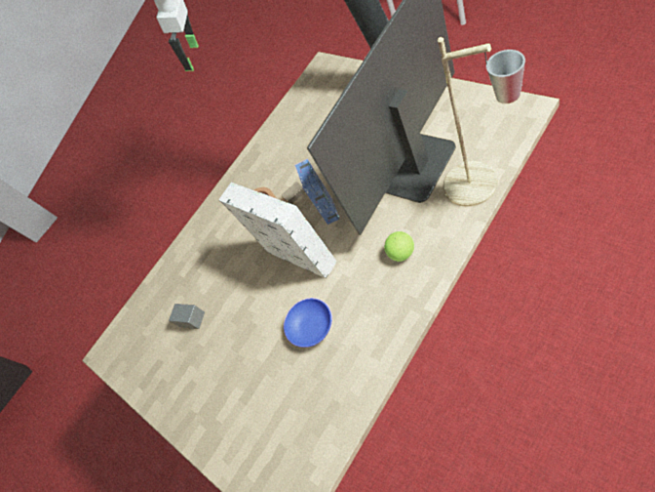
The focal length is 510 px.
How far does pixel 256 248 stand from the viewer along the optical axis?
151.3 centimetres

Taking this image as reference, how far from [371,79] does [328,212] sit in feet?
1.357

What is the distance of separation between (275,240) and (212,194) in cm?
48.1

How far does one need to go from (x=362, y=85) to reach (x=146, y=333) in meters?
0.954

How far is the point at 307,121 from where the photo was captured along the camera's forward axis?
1701mm

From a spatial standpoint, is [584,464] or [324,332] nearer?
[324,332]

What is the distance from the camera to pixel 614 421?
1.671 m

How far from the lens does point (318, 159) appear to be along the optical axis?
1.054 m

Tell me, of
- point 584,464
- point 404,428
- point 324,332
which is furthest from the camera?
point 404,428

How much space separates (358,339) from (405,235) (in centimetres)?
28.6

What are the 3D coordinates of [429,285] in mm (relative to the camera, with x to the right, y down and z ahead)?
(254, 98, 1259)

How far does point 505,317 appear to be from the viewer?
196.1 cm

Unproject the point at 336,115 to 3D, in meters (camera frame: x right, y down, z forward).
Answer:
(0.019, -0.273, 1.059)

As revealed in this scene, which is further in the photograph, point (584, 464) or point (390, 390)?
point (584, 464)

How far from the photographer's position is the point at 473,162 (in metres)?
1.372

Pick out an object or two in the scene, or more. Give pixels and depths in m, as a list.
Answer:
- monitor (387, 117): 1.230 m
- box (317, 191): 1.337 m
- bowl (308, 322): 1.324 m

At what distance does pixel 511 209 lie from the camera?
2174 mm

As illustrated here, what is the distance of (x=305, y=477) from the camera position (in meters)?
1.139
